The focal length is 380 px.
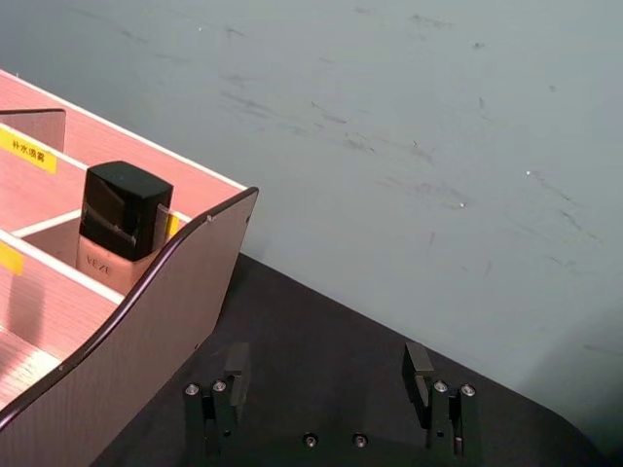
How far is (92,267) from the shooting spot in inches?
8.35

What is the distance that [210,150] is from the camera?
0.43 metres

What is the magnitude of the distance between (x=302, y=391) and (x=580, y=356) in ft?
0.97

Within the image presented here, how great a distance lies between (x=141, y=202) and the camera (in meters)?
0.19

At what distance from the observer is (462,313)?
0.41m

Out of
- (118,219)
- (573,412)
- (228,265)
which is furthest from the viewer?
(573,412)

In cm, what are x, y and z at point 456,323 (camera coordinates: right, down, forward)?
(16.0, 9.8, 41.6)

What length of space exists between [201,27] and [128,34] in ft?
0.30

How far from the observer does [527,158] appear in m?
0.34

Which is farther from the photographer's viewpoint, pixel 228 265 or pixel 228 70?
pixel 228 70

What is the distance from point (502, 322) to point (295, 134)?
294 mm

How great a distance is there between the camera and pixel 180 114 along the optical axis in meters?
0.43

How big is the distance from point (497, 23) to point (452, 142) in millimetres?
101

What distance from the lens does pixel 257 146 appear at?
16.39 inches

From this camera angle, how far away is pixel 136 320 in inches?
7.27

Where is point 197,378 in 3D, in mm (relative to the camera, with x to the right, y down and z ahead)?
(-82, 107, 281)

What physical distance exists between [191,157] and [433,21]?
0.29 metres

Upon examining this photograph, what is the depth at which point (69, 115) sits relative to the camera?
291 millimetres

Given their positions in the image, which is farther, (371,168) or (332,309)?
(332,309)

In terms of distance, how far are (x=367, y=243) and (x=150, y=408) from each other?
258mm

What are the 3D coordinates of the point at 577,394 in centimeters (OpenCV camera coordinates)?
(28.5, 17.1, 40.3)

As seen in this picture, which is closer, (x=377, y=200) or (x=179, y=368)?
(x=179, y=368)

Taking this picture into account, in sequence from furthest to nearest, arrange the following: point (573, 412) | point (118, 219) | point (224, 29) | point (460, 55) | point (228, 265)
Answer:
point (573, 412)
point (224, 29)
point (460, 55)
point (228, 265)
point (118, 219)
